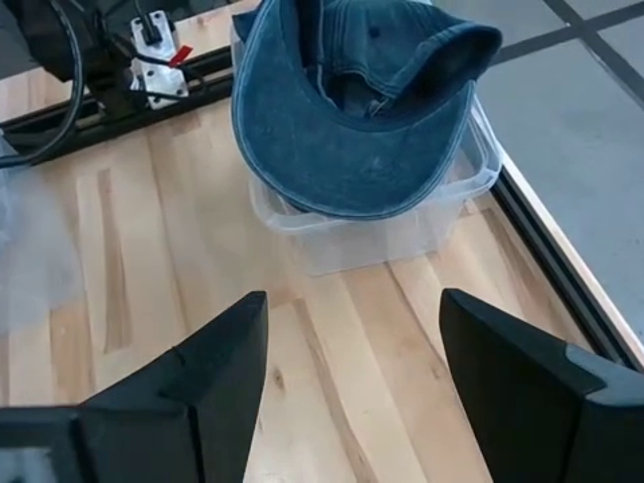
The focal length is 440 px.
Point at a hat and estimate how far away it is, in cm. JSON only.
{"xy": [357, 73], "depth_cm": 37.3}
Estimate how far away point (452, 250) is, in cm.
45.1
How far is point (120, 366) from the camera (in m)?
0.434
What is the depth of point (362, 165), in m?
0.321
